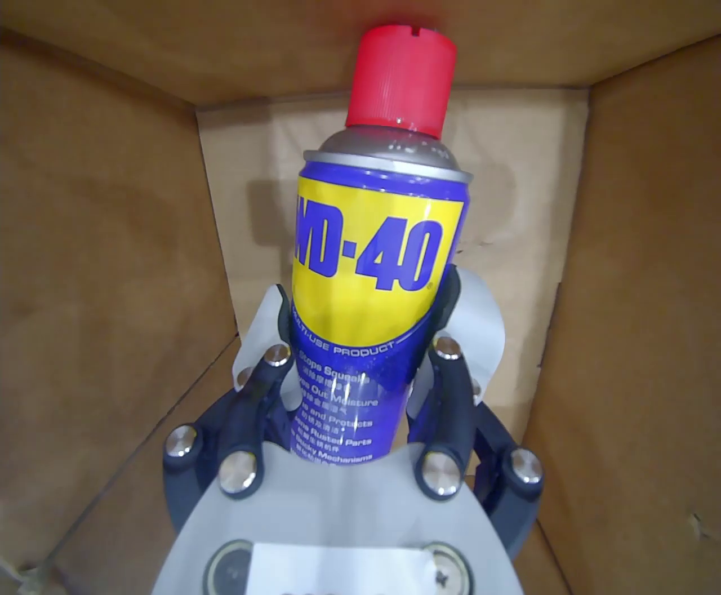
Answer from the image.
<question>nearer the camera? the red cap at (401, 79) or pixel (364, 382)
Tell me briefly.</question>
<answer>Should be the red cap at (401, 79).</answer>
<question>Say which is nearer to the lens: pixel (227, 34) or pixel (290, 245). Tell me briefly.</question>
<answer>Pixel (227, 34), by the look of it.</answer>
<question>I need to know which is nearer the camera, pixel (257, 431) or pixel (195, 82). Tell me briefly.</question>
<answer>Pixel (257, 431) is closer.</answer>
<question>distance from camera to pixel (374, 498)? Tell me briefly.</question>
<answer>It's 5.1 centimeters away.</answer>
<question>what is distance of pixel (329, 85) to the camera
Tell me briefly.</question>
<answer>Close to 12.6 centimeters.</answer>
